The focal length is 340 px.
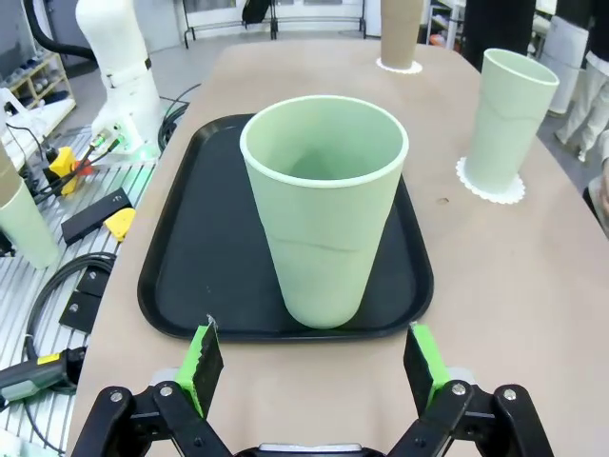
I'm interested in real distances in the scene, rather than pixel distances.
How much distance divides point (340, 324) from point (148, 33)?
432.1 centimetres

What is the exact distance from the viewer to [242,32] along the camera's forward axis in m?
3.36

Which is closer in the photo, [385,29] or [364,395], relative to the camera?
[364,395]

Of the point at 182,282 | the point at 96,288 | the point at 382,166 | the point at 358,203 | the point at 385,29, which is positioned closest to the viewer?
the point at 358,203

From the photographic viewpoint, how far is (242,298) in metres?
0.29

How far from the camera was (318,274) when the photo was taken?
20.8 cm

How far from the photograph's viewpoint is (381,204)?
0.17 meters

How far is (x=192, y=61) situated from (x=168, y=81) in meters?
0.47

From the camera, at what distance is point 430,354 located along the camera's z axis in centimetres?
10.8

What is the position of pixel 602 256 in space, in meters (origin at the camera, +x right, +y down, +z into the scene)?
(0.357, 0.023, 0.306)

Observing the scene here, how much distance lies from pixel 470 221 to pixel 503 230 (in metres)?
0.04

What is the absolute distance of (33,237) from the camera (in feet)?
1.50

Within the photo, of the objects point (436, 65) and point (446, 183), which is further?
point (436, 65)

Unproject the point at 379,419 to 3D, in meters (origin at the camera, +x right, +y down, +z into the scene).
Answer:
(0.053, 0.131, 0.223)

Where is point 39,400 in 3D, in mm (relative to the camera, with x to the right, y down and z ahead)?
(-379, 232, 346)

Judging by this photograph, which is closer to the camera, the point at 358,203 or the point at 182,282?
the point at 358,203

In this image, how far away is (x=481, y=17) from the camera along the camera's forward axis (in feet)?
4.94

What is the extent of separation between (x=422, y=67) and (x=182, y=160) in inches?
20.79

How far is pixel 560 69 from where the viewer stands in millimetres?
1916

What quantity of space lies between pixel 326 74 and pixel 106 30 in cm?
43.0

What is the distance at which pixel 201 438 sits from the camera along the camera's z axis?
72mm

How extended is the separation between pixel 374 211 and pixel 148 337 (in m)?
0.22

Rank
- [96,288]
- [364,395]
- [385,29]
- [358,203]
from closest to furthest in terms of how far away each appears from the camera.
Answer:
[358,203], [364,395], [96,288], [385,29]
